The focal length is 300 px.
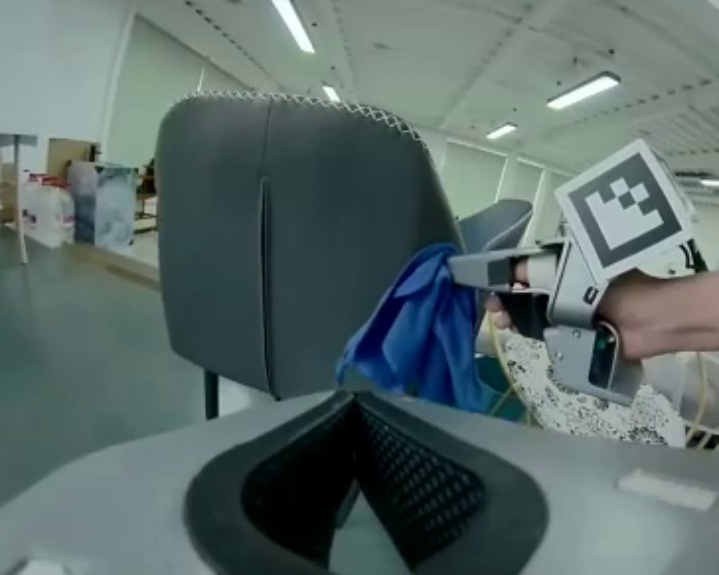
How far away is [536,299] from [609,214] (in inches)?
4.07

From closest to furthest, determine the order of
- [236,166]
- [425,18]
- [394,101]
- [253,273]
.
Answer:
[236,166] → [253,273] → [425,18] → [394,101]

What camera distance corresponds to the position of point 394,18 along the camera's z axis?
7.675 ft

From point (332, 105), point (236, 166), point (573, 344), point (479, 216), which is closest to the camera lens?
point (573, 344)

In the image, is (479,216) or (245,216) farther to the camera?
(479,216)

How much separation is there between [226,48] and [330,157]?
509.0 centimetres

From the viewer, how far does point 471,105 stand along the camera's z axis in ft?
13.50

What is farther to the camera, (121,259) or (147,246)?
(147,246)

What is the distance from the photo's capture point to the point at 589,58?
6.369 ft

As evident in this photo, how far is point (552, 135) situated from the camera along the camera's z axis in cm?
445.2

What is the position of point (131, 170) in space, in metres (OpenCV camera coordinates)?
(-2.188, -1.066, 2.292)

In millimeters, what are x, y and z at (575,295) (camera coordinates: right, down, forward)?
(135, 8, 166)

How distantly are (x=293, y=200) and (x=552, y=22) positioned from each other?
10.241ft

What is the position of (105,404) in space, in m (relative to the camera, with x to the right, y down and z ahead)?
(-0.805, 0.400, 0.770)

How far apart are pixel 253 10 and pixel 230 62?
1459mm

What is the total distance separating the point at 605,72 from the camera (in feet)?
6.00

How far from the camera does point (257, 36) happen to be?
316.0 cm

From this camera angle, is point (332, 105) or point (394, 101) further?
point (394, 101)

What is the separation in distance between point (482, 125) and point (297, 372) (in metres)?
5.18

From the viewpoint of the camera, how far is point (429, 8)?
2.05m

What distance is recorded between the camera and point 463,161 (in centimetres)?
455.2

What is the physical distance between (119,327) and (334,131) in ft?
4.76

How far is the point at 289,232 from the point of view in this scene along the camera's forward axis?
0.933 feet
